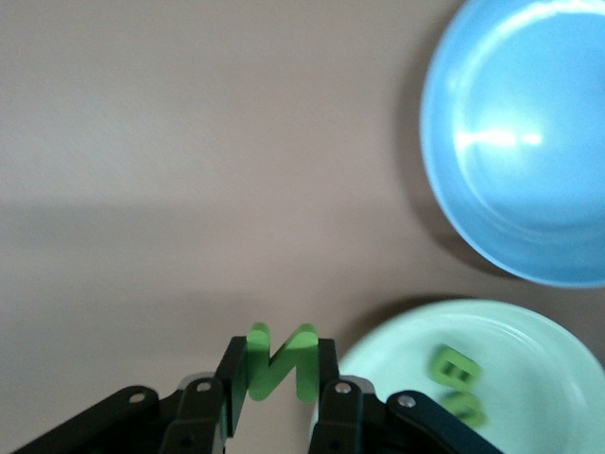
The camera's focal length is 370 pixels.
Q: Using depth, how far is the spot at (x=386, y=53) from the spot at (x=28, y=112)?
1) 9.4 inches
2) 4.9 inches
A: 1)
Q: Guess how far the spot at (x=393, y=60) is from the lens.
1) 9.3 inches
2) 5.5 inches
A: 1)
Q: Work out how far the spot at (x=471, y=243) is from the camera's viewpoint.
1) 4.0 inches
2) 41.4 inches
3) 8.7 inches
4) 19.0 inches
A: 3)
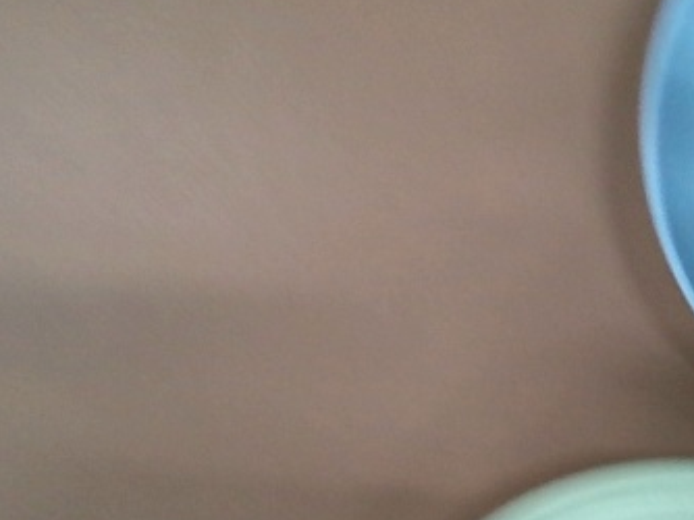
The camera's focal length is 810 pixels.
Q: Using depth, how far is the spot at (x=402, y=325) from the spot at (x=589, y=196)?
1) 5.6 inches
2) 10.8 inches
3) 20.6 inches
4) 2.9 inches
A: 4)
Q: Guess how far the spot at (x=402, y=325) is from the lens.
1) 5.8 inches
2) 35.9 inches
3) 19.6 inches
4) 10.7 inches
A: 4)
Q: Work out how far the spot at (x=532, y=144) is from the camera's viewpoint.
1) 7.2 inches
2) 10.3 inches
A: 2)
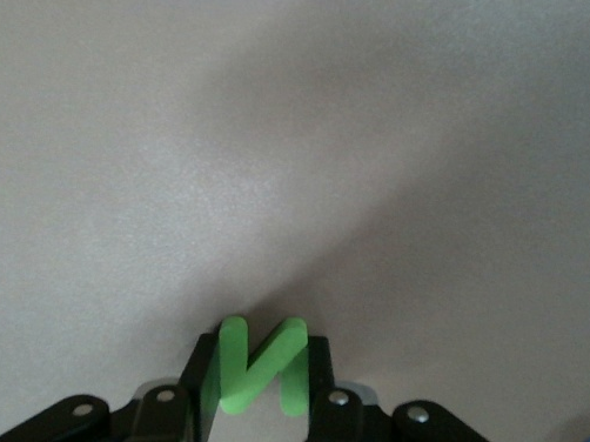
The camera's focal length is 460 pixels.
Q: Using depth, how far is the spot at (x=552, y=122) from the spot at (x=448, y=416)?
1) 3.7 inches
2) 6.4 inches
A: 1)
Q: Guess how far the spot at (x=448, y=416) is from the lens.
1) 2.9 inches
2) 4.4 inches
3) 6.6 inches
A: 2)
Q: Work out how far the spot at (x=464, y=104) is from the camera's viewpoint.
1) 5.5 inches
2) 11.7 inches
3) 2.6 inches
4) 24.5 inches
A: 1)
